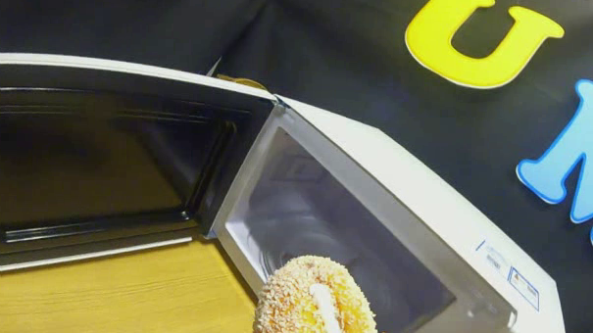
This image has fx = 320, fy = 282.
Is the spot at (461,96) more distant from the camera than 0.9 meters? No
